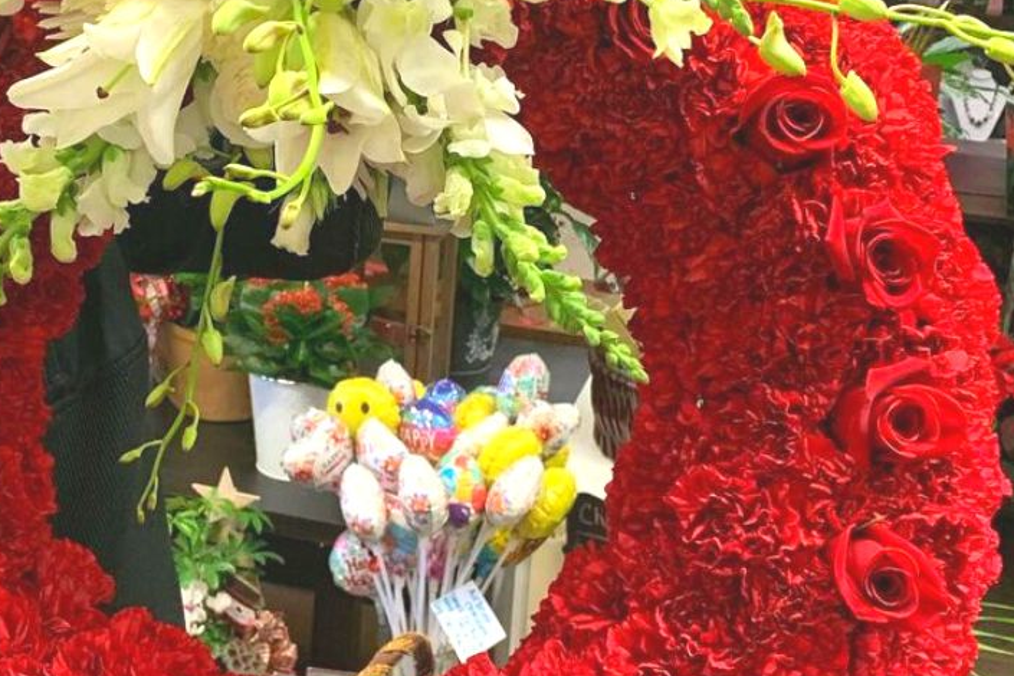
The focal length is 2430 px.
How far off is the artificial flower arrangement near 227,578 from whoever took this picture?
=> 2.31 meters
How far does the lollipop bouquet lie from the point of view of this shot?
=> 2.03 meters
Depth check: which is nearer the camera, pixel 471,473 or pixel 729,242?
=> pixel 729,242
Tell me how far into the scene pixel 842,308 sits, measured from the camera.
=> 1.37 meters
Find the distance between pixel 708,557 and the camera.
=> 1.38 meters
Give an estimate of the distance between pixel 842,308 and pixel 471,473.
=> 0.71 meters
